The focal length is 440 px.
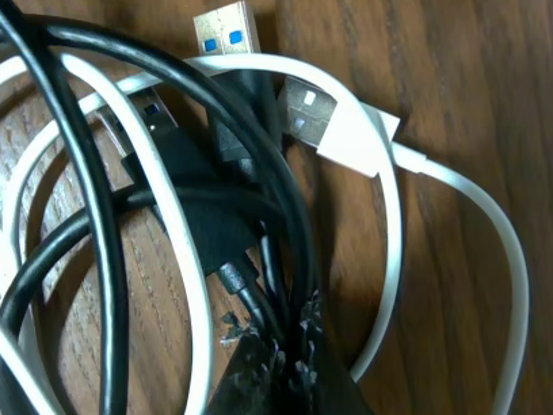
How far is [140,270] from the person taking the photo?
0.095 m

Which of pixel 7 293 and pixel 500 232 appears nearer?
pixel 7 293

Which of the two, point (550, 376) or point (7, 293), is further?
point (550, 376)

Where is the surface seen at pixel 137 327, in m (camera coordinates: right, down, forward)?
(-0.030, 0.026, 0.096)

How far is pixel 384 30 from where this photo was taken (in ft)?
0.319

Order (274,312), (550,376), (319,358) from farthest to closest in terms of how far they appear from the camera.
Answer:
(550,376) > (274,312) > (319,358)

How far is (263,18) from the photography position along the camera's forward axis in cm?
9.3

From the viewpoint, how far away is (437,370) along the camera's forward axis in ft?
0.352

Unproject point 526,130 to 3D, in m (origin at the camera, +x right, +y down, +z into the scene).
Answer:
(0.059, -0.018, 0.105)

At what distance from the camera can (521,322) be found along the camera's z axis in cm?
10.9

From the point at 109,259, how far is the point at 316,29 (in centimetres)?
6.4

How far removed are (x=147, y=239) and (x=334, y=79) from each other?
2.03 inches

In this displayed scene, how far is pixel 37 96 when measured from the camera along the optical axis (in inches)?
3.48

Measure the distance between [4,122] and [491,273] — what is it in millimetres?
114

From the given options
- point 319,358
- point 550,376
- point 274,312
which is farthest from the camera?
point 550,376

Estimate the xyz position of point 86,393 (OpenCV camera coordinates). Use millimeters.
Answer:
(-42, 41, 95)

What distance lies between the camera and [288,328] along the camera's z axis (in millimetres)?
90

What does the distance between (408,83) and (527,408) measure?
0.286 feet

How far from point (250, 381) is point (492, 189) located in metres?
0.072

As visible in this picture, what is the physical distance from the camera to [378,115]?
3.70 inches

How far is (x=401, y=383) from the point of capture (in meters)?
0.106
